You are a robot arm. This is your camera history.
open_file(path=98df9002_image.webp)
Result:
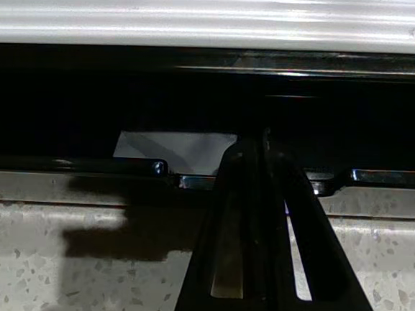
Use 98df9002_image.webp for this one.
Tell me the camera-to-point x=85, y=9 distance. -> 113 millimeters
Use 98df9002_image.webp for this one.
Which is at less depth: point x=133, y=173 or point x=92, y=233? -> Point x=133, y=173
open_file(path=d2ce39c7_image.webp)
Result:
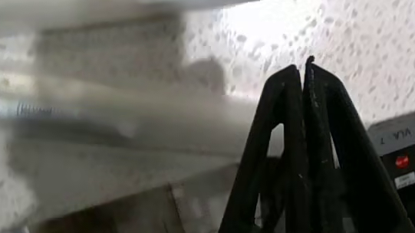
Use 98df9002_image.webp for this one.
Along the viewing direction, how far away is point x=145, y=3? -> 112 millimeters
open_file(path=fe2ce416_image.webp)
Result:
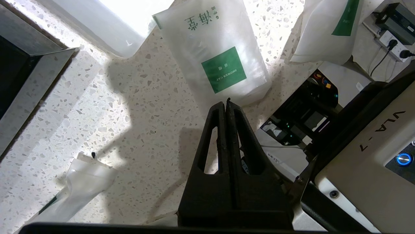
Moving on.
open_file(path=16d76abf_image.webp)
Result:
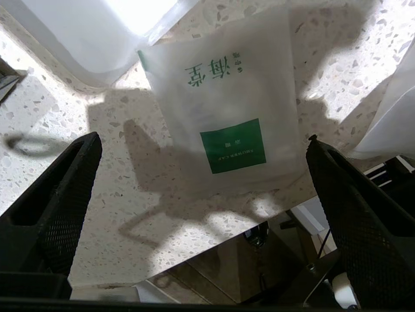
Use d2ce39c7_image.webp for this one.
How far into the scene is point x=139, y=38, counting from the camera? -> 272 millimeters
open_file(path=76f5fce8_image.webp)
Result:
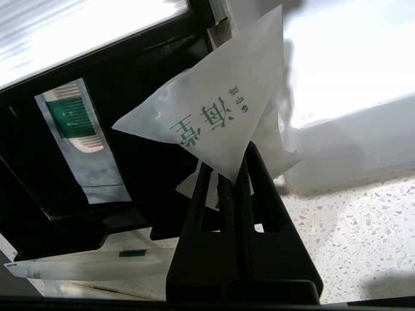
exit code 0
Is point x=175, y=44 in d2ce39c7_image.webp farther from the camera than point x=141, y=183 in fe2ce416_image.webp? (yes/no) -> Yes
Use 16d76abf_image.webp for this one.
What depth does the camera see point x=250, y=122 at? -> 139 millimeters
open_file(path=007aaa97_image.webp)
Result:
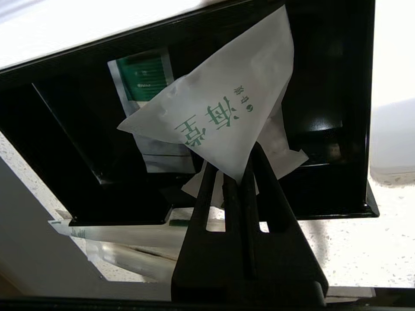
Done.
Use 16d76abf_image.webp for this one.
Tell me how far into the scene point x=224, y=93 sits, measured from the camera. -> 131 millimeters
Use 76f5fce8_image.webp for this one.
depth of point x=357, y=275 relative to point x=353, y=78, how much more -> 71 millimeters
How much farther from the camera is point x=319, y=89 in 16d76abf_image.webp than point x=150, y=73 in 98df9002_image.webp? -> 37 millimeters
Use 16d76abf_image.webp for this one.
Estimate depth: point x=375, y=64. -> 139 millimeters
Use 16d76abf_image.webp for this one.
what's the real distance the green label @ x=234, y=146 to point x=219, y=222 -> 71 millimeters
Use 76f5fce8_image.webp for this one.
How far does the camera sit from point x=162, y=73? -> 176 millimeters
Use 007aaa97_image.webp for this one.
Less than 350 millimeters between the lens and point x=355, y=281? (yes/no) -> Yes
